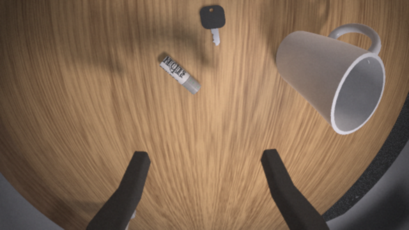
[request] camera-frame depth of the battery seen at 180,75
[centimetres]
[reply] Around 16.3 centimetres.
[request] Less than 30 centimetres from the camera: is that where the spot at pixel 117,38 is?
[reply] yes
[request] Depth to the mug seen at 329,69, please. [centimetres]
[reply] I'd estimate 8.4 centimetres.
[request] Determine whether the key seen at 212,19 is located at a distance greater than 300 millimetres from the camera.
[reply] no
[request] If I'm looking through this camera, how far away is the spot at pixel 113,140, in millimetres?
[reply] It's 231 millimetres away.
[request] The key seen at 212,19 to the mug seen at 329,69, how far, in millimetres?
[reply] Just about 115 millimetres.
